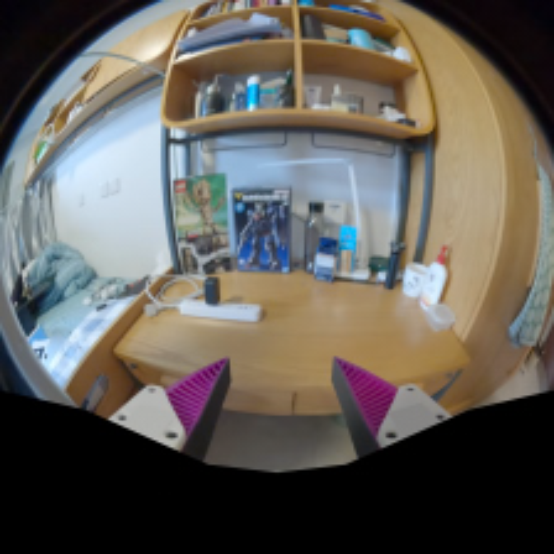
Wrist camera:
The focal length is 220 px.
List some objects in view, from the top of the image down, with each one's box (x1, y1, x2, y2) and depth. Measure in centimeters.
- white desk lamp: [257, 158, 369, 279]; 73.2 cm
- robot model kit box: [232, 188, 292, 272]; 68.8 cm
- clear bottle with black cap: [304, 203, 324, 272]; 70.3 cm
- small blue box: [314, 237, 339, 282]; 68.9 cm
- black cylindrical bottle: [386, 242, 406, 289]; 59.7 cm
- white lotion bottle: [420, 245, 448, 309]; 49.3 cm
- white cup: [403, 262, 428, 297]; 58.3 cm
- black power adapter: [203, 277, 220, 304]; 53.9 cm
- white power strip: [178, 299, 262, 322]; 55.4 cm
- clear plastic bowl: [425, 304, 455, 331]; 44.3 cm

